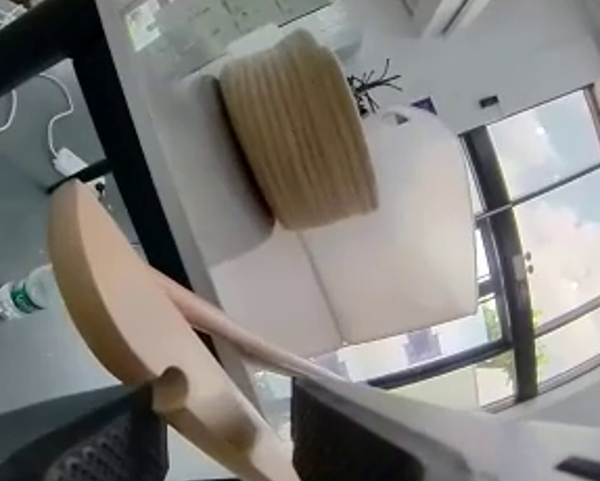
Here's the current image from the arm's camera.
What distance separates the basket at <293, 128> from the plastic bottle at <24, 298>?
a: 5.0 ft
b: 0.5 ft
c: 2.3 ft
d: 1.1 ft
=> c
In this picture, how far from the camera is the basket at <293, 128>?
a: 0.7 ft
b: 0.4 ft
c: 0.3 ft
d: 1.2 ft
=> a
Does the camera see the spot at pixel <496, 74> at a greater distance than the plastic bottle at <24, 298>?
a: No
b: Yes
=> b
